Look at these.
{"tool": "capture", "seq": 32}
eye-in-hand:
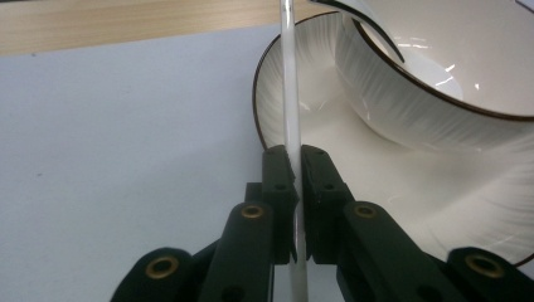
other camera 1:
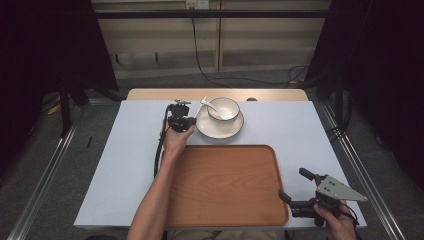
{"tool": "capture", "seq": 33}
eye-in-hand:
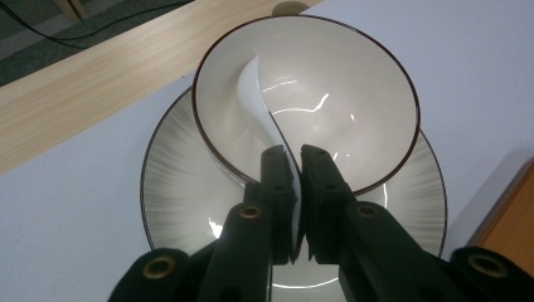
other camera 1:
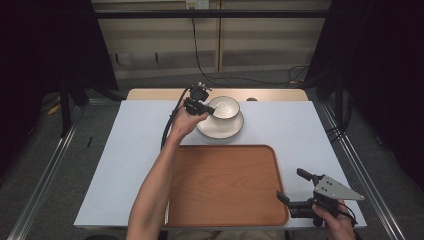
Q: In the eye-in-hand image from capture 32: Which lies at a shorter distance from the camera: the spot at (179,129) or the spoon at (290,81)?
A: Between the spot at (179,129) and the spoon at (290,81), the lens is nearest to the spoon at (290,81).
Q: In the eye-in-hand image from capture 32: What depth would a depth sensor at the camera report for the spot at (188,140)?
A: The camera is separated from the spot at (188,140) by 164 mm.
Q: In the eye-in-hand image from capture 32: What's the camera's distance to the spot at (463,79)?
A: The picture puts the spot at (463,79) at a depth of 172 mm.
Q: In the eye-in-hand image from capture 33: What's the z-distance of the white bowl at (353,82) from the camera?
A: Measured from the camera, the white bowl at (353,82) is 170 mm away.
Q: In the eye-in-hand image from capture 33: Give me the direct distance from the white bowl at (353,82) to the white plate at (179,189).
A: Measured point to point, the white bowl at (353,82) and the white plate at (179,189) are 126 mm apart.
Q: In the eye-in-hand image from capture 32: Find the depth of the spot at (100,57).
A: The depth at the spot at (100,57) is 188 mm.
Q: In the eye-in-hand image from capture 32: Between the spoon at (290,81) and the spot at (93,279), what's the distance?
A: The 3D distance between the spoon at (290,81) and the spot at (93,279) comes to 125 mm.
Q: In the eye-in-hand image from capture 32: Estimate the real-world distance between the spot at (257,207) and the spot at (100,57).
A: A straight line from the spot at (257,207) to the spot at (100,57) would be 181 mm long.
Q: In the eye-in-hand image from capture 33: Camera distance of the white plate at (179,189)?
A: The white plate at (179,189) is at a depth of 168 mm.
